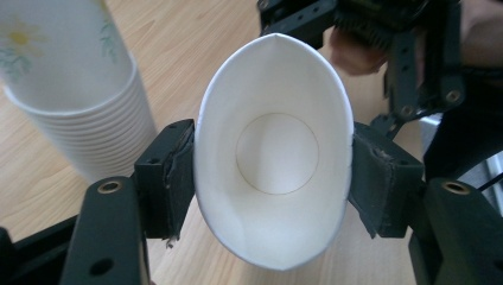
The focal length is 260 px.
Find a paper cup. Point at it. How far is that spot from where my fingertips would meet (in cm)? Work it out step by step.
Where the fingertips would meet: pixel (274, 147), depth: about 11.2 cm
Paper cup: pixel (273, 172), depth: about 13.9 cm
Forward = object depth - fingertip depth = 13.9 - 11.2 = 2.7 cm
Right of the fingertips: about 0.2 cm
Down from the fingertips: about 1.4 cm
Total distance = sqrt(forward^2 + right^2 + down^2) = sqrt(2.7^2 + 0.2^2 + 1.4^2) = 3.0 cm
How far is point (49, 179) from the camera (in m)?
0.219
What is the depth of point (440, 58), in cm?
14.2
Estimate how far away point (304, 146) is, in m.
0.131
